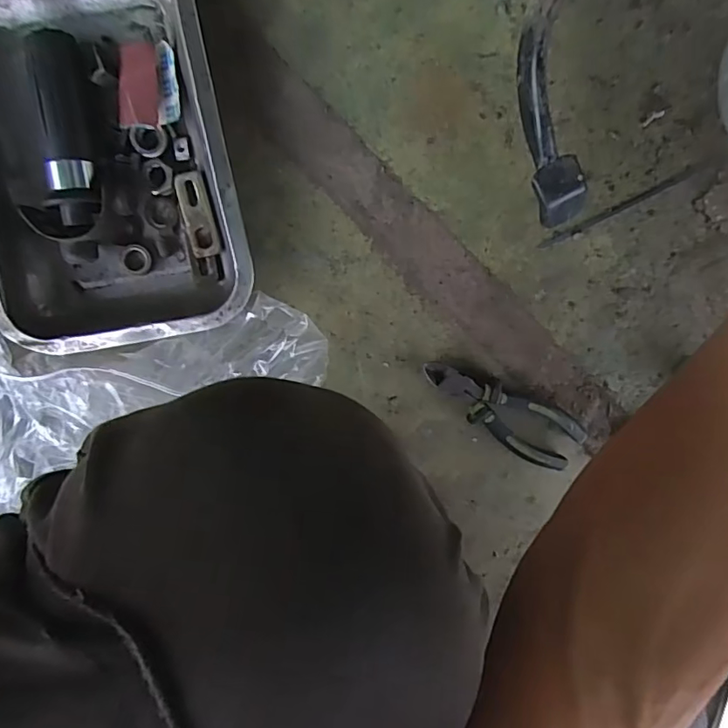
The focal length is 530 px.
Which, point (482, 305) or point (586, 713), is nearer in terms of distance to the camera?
point (586, 713)

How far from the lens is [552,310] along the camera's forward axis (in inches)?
17.80

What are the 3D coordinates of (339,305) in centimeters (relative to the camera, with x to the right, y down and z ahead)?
(-2.0, -4.8, 43.6)

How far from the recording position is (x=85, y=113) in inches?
14.49

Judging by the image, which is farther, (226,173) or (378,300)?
(378,300)

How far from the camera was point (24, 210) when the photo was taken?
0.381 meters

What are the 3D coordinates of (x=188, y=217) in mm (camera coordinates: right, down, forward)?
(-133, -111, 403)

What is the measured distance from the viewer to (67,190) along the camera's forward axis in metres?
0.376

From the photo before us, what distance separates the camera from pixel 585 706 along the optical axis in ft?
0.527

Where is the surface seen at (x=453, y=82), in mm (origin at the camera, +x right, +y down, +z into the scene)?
(68, -215, 407)

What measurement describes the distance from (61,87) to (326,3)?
7.69 inches

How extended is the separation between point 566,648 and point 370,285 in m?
0.310

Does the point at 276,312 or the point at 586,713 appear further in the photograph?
the point at 276,312

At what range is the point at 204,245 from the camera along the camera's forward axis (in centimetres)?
40.6

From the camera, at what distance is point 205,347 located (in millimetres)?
396

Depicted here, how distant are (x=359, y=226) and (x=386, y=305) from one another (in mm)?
67

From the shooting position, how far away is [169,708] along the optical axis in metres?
0.086

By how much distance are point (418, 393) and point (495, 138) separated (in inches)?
8.37

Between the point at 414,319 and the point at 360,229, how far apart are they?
0.280ft

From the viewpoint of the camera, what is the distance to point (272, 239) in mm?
424

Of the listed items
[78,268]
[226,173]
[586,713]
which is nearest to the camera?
[586,713]

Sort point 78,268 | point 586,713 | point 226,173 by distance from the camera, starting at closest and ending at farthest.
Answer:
1. point 586,713
2. point 226,173
3. point 78,268

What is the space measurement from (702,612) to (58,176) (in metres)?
0.437
